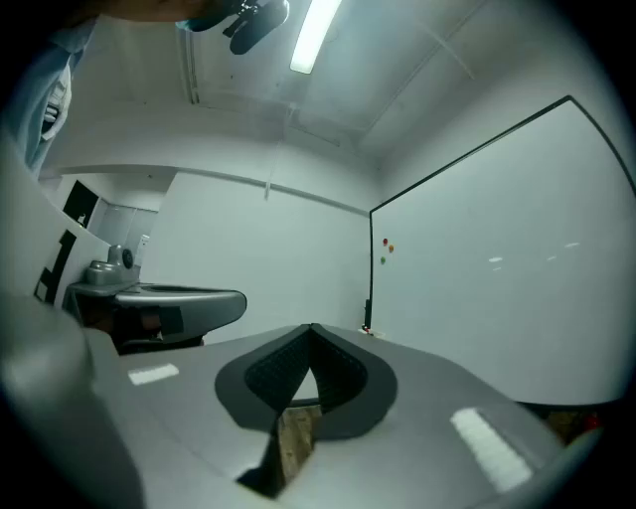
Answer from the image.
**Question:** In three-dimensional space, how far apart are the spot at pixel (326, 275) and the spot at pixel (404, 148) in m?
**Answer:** 1.83 metres

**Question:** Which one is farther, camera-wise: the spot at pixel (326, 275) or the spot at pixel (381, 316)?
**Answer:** the spot at pixel (326, 275)

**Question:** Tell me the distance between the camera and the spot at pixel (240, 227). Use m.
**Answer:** 1.25 metres

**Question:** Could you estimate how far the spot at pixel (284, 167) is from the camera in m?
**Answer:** 1.47 metres

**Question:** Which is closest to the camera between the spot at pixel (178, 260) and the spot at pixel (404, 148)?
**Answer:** the spot at pixel (178, 260)

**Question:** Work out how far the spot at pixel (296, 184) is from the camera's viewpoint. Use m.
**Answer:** 1.48 metres

